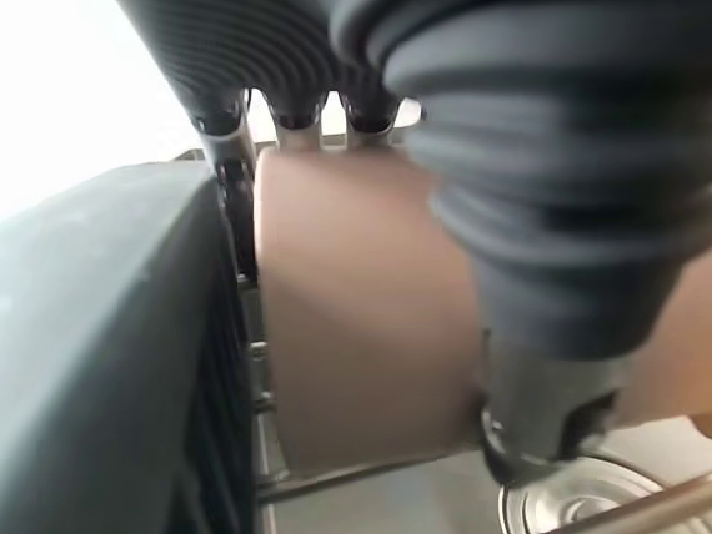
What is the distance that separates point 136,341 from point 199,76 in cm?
6.1

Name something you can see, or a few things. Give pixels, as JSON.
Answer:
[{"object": "cup", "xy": [357, 310]}, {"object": "round drain", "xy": [555, 507]}]

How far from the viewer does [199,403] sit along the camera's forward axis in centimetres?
7.2

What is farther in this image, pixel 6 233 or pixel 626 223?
pixel 6 233

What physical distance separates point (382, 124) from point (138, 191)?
6.9 centimetres

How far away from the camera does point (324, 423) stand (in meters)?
0.08

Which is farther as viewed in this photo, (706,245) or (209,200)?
(209,200)

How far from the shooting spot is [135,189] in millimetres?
109

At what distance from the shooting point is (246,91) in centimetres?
11.0

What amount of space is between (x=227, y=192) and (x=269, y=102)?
35mm

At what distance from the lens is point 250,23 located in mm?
71

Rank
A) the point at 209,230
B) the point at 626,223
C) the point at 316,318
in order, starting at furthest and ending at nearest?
the point at 209,230 > the point at 316,318 > the point at 626,223

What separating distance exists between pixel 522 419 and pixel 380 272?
0.04m

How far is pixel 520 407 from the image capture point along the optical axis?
0.07 metres

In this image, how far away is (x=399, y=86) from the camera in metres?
0.06

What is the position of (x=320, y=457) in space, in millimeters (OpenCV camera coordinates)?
(-7, 40, 80)

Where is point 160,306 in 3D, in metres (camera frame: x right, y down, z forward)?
(-0.034, 0.007, 0.069)

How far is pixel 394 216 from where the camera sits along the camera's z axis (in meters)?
0.08
